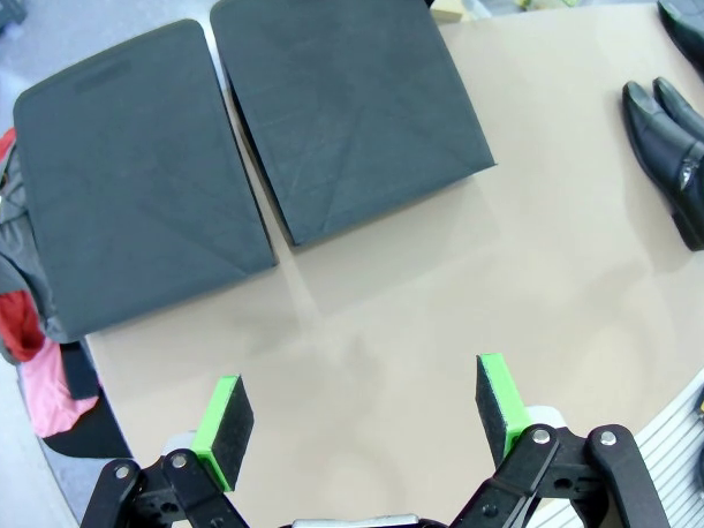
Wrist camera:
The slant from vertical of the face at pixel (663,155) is 26°.
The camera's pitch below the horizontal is 78°.
